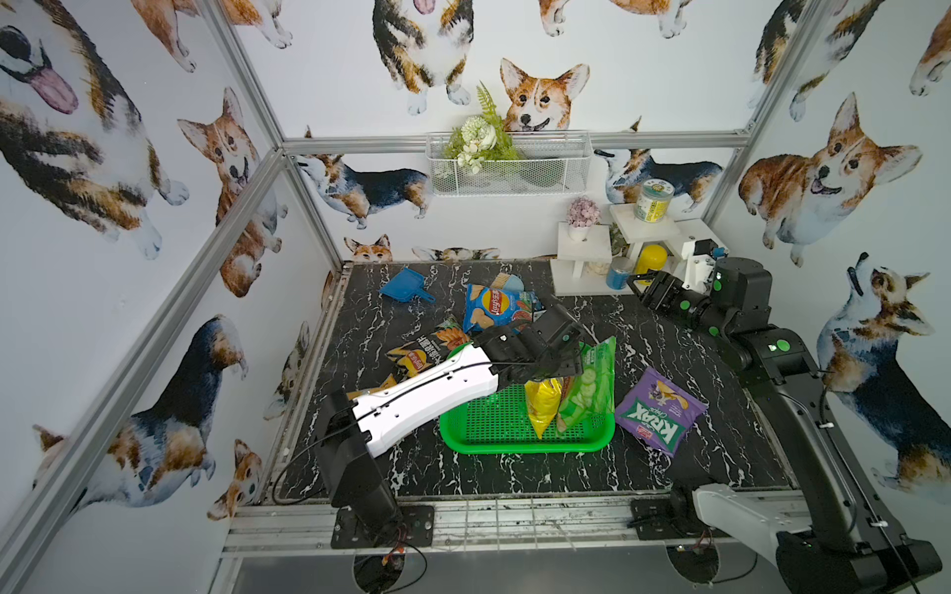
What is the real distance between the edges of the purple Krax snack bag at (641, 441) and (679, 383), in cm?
18.6
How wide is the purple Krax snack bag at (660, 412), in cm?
15.4
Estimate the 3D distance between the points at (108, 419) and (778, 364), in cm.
85.2
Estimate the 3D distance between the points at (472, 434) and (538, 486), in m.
0.184
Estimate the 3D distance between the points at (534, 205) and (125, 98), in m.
0.868
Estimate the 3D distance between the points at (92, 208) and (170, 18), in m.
0.388
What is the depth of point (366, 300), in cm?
114.6
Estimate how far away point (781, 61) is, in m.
0.830
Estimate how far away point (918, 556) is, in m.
0.363
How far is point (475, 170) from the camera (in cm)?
84.1
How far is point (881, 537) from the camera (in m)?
0.372
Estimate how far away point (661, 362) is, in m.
1.000
